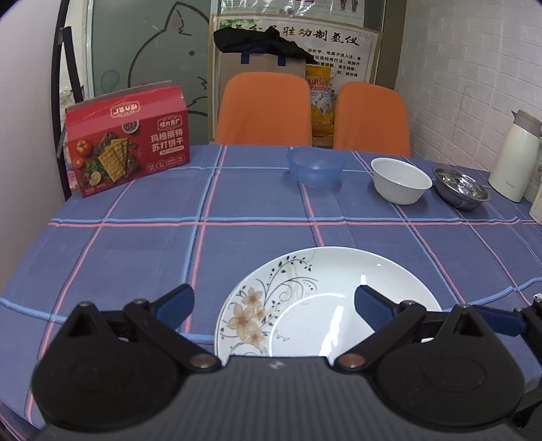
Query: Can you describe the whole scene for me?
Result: A black gripper reaches in over a table with a blue striped cloth, where a white floral plate sits close to the camera. A red box with crackers pictured on it stands to the left, and a blue, a white and a dark bowl or cup sit towards the far right. Two orange chair backs are lined up behind the table.
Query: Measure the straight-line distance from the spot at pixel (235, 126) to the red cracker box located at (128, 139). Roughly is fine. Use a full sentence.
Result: From the spot at pixel (235, 126) to the red cracker box located at (128, 139) it is 24 inches.
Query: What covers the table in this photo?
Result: The table is covered with a blue cloth that has a pattern of crossing stripes.
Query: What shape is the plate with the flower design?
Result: The plate is round.
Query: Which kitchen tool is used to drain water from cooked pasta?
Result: A colander
